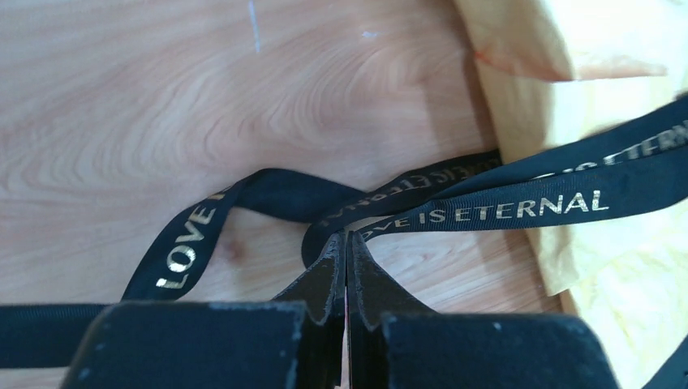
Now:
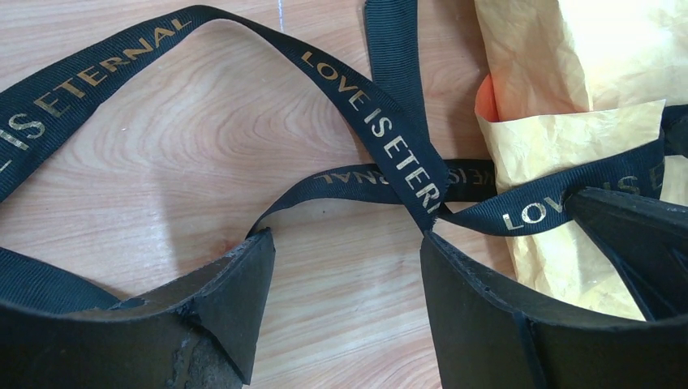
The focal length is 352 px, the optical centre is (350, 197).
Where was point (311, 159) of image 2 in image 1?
[297, 157]
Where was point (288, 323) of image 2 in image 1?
hidden
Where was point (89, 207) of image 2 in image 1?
[95, 221]
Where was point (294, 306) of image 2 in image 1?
hidden
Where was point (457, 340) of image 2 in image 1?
on the gripper
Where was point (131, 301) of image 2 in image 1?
on the gripper
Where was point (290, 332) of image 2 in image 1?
hidden
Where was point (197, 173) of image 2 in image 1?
[190, 181]
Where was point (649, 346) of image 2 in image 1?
on the gripper
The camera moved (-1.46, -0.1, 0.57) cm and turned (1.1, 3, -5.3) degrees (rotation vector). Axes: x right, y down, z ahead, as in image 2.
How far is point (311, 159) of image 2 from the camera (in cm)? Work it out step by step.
Same point in image 1: (297, 157)
Lens distortion: small
With the camera's turn undone = (297, 157) rotated by (-1.1, -3, 5.3) degrees = (282, 158)
Disparity in x = 282 - 311 = -29 px
Pixels from centre = 282 - 350 = -68 px
Depth = (focal length * move right - pixels from centre * move ahead) / disparity = (352 * (-1.46) - (-68) * 0.57) / (-29) = (-513.92 - (-38.76)) / (-29) = -475.16 / (-29) = 16.4 cm
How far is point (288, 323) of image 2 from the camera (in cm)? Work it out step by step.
Same point in image 1: hidden, so can't triangulate
Estimated depth ~ 16.2 cm
